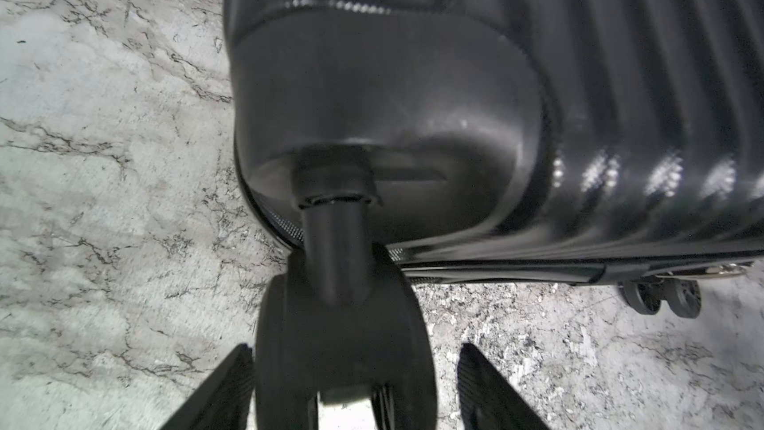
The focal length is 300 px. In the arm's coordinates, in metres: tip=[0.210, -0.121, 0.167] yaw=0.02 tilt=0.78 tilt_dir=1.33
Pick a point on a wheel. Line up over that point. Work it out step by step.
Wheel: pixel (682, 292)
Where the gripper would land: (348, 356)
Error right in the image ≈ 0.339 m
Error up in the image ≈ 0.010 m
Image right, in the arm's axes = (cos(yaw), sin(yaw)) = (cos(0.02), sin(0.02)) = (1.000, 0.020)
Image up, in the arm's axes = (-sin(yaw), cos(yaw)) = (-0.020, 1.000)
Move = error right × image right + error up × image up = 0.339 × (1.000, 0.020) + 0.010 × (-0.020, 1.000) = (0.339, 0.017) m
Target = tip + move = (0.210, -0.121) + (0.339, 0.017) = (0.549, -0.104) m
Distance to move = √(0.339² + 0.017²) = 0.339 m
Already lined up (within 0.02 m)? 0.339 ≥ 0.02, so no
